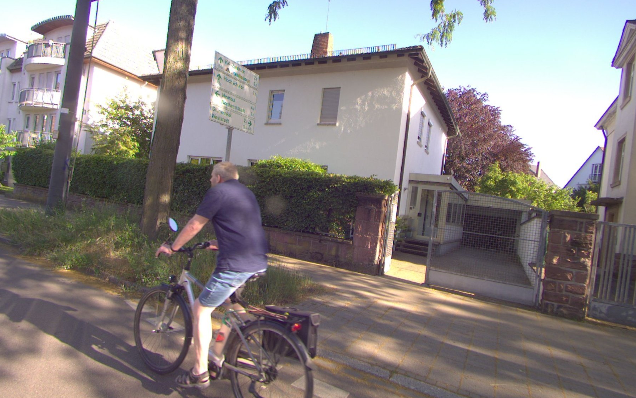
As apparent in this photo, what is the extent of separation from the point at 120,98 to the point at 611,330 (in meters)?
27.6

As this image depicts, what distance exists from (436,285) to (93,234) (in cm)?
694

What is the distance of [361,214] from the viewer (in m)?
8.06

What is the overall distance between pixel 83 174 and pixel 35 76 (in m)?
17.4

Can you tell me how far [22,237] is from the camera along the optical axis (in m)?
7.33

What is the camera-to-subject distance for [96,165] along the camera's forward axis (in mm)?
13143

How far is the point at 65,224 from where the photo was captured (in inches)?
259

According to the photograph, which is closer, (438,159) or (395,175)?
(395,175)

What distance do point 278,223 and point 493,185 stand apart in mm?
31342

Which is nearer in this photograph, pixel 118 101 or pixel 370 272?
pixel 370 272

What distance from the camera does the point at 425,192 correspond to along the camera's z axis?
16.4 metres

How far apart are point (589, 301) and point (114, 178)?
45.4 ft

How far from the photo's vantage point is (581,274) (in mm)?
6095

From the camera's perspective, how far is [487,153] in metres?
42.5

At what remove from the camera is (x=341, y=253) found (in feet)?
27.1

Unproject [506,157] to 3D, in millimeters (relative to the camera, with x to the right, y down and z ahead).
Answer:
(23435, -4984, 43665)

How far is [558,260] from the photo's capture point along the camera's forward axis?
6246 millimetres

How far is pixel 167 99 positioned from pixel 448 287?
656cm

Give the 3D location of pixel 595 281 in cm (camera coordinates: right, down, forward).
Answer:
(488, 140, 614)

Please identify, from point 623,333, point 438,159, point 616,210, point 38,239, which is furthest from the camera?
point 438,159

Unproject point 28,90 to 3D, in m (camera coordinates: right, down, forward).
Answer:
(-20.75, -7.46, 25.18)

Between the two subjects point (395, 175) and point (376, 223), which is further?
point (395, 175)

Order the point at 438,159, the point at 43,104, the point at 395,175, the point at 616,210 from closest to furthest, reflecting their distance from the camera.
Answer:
the point at 395,175 → the point at 616,210 → the point at 438,159 → the point at 43,104
